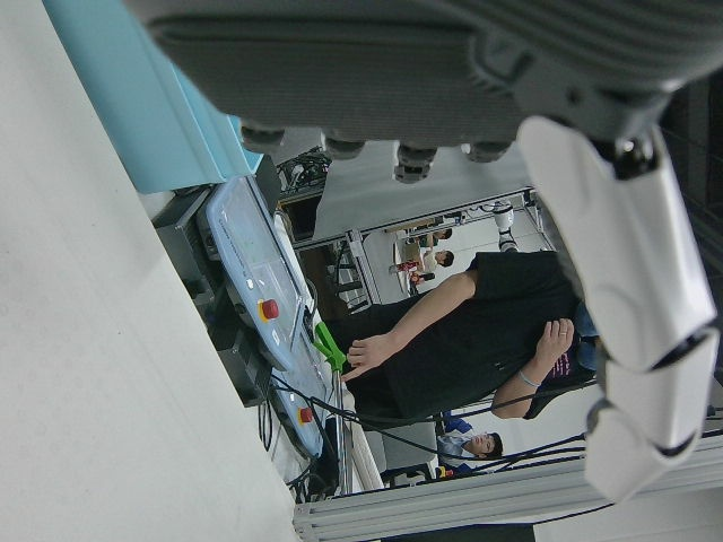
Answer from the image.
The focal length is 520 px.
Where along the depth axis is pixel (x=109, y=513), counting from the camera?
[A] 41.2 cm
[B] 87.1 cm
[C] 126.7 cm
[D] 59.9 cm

A

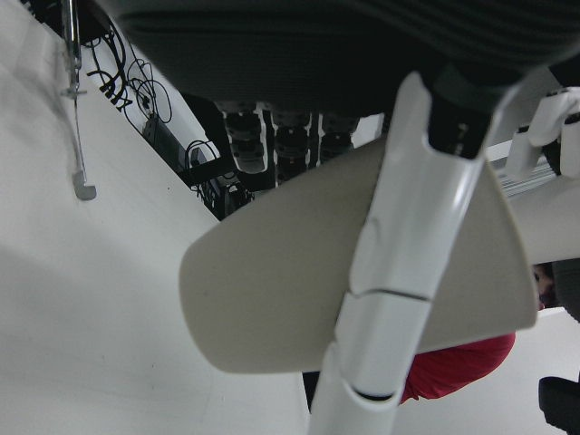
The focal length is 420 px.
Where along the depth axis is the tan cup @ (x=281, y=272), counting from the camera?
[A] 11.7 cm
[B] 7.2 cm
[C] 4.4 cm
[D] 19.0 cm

A

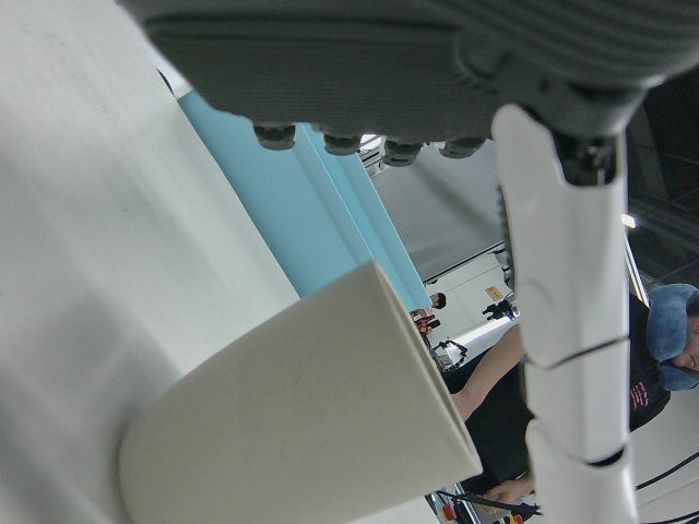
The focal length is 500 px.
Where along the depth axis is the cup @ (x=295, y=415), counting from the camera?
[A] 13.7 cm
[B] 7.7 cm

A

